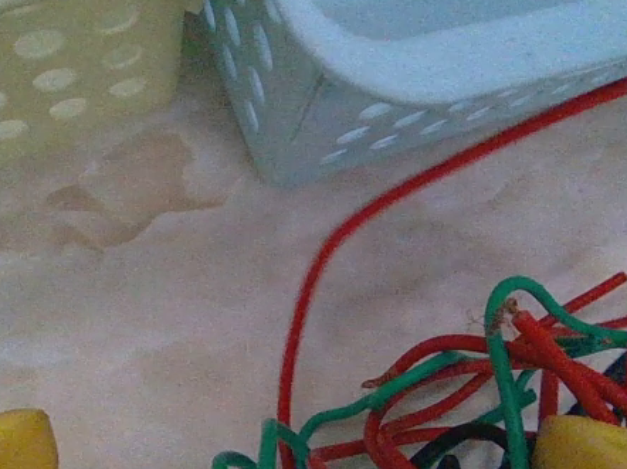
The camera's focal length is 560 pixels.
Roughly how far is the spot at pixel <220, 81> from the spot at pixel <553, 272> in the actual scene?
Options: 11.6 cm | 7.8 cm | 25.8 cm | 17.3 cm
11.6 cm
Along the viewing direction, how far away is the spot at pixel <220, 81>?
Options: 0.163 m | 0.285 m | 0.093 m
0.163 m
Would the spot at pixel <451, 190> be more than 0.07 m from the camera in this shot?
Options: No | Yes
Yes
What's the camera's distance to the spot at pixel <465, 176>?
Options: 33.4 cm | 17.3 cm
17.3 cm
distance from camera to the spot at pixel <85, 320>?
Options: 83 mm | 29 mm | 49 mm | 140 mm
140 mm
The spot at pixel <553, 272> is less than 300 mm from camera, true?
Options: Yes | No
Yes
